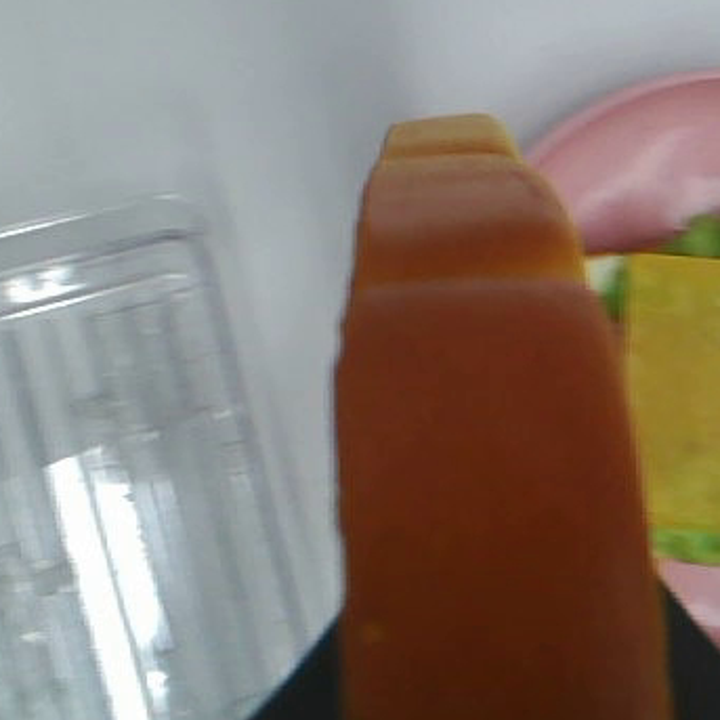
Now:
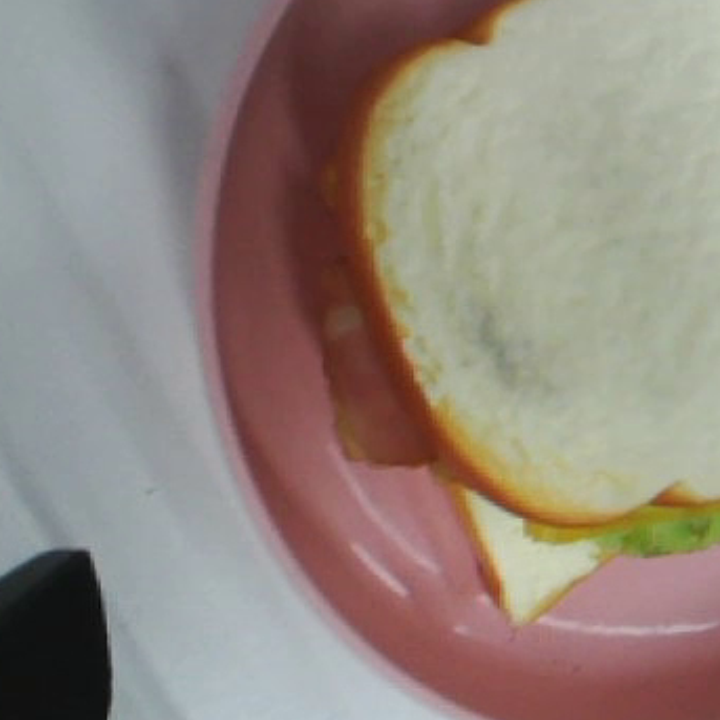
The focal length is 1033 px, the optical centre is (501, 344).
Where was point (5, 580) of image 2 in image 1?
on the gripper
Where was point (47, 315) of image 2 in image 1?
[317, 340]
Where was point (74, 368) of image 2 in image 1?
[327, 377]
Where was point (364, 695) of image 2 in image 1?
hidden
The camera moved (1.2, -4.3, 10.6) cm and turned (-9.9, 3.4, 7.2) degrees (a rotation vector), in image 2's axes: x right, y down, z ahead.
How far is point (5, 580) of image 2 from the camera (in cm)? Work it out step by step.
Same point in image 1: it moves with the camera, so can't triangulate
Depth by eye ≈ 10.7 cm
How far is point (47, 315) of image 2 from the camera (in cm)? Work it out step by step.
Same point in image 1: (317, 340)
Lens distortion: small
Corrected for the turn = (317, 340) rotated by (9.9, -3.4, -7.2) degrees = (240, 187)
Disparity in x = 240 − 47 = 193 px
Pixels from centre = 240 − 501 = -261 px
Depth = (focal length × move right − pixels from centre × move ahead) / disparity = (1033 × 1.2 − (-261) × 10.6) / 193 = (1239.6 − (-2766.6)) / 193 = 4006.2 / 193 = 20.8 cm
